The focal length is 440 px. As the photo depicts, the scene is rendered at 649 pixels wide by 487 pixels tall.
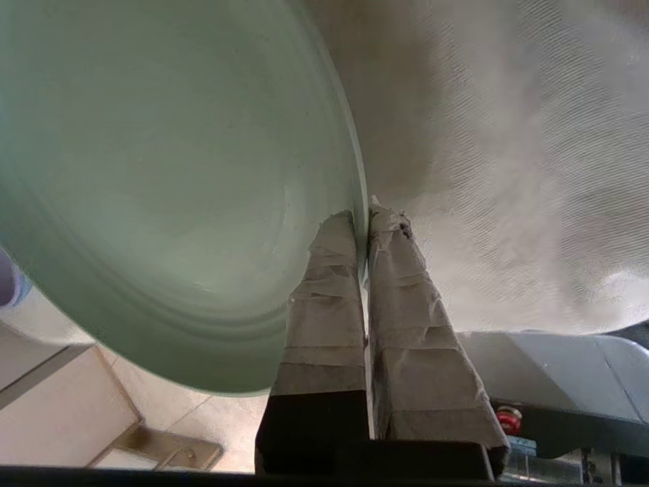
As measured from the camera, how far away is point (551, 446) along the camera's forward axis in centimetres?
44.3

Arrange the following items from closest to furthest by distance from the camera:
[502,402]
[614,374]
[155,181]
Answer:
[155,181]
[614,374]
[502,402]

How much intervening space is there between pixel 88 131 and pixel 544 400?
0.443m

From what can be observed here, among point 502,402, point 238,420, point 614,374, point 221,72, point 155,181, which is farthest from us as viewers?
point 238,420

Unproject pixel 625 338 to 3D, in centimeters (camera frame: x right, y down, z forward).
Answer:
(24.7, 7.8, 34.9)

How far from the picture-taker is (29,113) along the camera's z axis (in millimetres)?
192

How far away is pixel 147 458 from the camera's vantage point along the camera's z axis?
145.9 centimetres

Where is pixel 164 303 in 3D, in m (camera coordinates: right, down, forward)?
(-0.080, 0.030, 0.219)

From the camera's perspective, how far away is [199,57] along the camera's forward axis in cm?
15.3

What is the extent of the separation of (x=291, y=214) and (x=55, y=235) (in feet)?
0.415

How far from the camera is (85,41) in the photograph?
171 millimetres

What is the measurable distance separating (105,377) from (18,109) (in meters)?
1.502

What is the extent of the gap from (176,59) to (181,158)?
0.041m

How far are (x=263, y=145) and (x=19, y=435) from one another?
1504 mm

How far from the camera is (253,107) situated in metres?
0.154

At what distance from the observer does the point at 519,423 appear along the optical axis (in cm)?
45.2

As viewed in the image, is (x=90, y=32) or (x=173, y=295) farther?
(x=173, y=295)

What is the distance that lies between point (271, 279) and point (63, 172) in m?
0.113

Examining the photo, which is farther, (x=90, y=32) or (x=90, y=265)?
(x=90, y=265)

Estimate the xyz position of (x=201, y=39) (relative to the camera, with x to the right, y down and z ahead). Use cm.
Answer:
(-4.2, -7.0, 14.8)

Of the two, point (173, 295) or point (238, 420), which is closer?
point (173, 295)

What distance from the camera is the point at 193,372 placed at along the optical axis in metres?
0.203

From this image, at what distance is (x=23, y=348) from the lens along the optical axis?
44.7 centimetres
